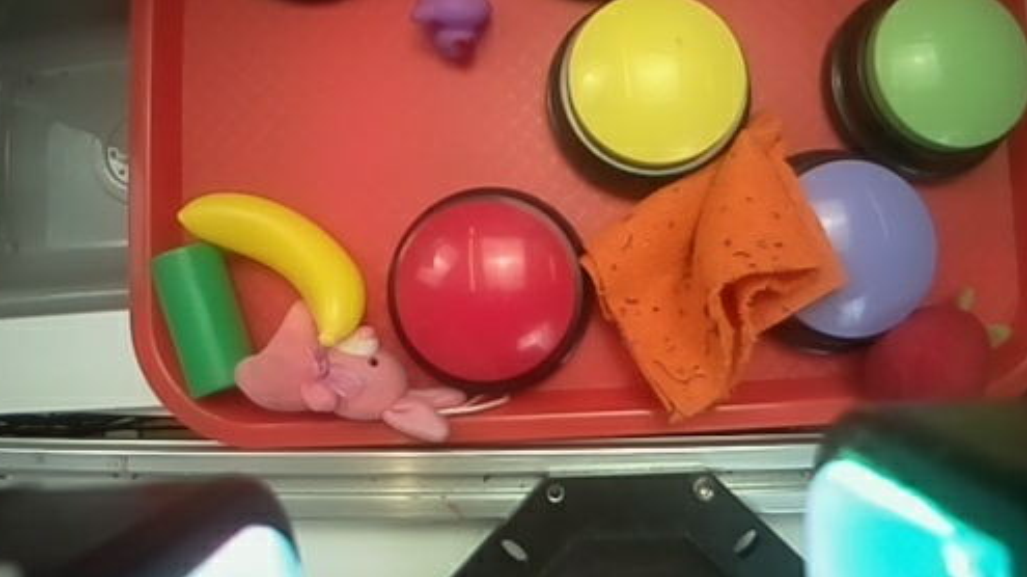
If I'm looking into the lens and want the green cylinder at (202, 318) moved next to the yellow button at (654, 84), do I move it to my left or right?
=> Left
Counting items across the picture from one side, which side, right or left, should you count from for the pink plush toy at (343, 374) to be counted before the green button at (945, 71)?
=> Left
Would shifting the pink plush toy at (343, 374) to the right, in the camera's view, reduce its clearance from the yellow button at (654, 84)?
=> Yes
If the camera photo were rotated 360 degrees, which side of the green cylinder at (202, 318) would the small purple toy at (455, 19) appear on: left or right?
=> Right
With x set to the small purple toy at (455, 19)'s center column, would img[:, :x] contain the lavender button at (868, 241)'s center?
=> No
